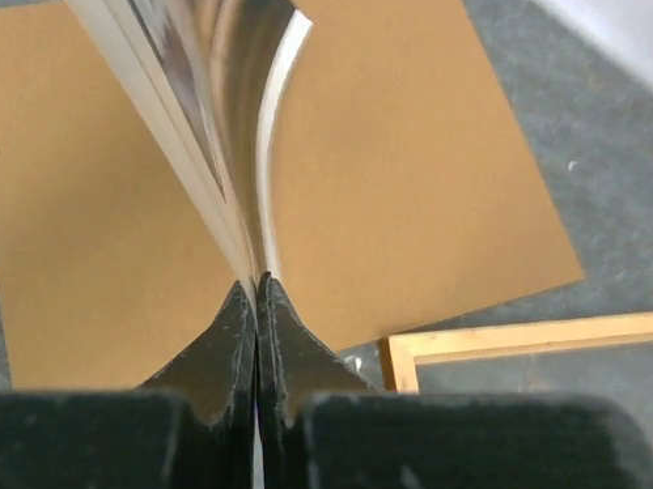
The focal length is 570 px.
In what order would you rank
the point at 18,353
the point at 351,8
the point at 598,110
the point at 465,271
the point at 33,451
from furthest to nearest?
the point at 598,110 > the point at 351,8 > the point at 465,271 > the point at 18,353 > the point at 33,451

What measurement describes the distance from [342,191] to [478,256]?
113 millimetres

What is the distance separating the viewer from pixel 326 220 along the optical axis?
0.41 metres

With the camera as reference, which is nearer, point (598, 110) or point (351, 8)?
point (351, 8)

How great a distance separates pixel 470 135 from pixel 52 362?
1.150ft

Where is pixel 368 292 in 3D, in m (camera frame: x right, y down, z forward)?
(0.028, 0.033, 0.401)

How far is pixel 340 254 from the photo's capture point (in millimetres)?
403

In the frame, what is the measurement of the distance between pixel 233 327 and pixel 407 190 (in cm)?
34.4

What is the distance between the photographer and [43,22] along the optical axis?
0.39 meters

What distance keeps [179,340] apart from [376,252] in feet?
0.49

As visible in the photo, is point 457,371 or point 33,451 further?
point 457,371

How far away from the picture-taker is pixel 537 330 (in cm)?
42.4

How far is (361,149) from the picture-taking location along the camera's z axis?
1.421ft

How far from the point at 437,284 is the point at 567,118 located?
0.20 m

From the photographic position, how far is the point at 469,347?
39.8cm

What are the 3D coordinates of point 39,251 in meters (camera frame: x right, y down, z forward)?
(-0.181, 0.005, 0.340)

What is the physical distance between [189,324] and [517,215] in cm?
26.6

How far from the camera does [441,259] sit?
0.43 metres

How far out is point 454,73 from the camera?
0.48 meters

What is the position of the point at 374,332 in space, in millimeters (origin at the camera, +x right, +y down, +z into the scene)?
(32, 60, 393)

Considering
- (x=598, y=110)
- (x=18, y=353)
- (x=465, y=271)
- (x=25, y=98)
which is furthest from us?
(x=598, y=110)

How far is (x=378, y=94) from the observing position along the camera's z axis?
45.3cm

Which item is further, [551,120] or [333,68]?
[551,120]
